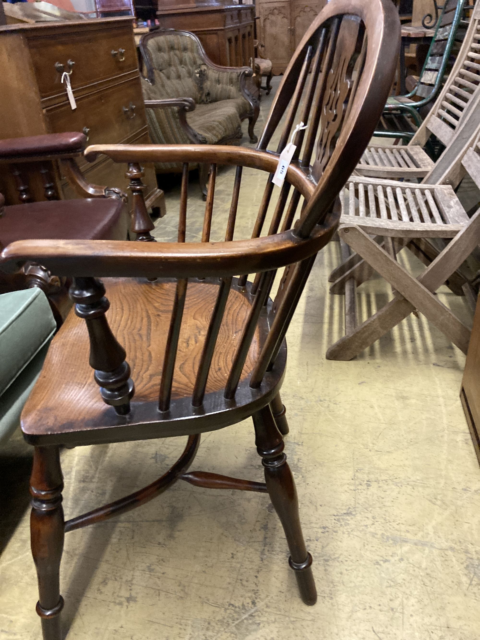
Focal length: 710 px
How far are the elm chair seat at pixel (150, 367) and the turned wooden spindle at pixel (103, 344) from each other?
About 0.7 ft.
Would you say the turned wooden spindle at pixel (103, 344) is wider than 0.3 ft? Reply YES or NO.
NO
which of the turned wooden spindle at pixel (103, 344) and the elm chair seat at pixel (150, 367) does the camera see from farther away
The elm chair seat is the more distant one.
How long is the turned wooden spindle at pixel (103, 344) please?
It comes to about 0.7 ft.
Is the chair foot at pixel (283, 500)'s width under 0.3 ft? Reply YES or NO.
YES
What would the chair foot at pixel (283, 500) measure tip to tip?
I'd say 1.2 ft.
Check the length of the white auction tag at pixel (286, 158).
Maybe 0.4 ft.
